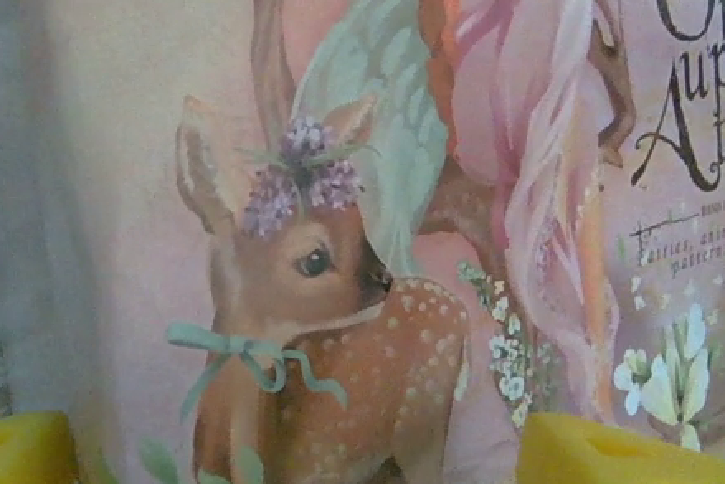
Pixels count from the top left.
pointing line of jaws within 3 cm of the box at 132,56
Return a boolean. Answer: False
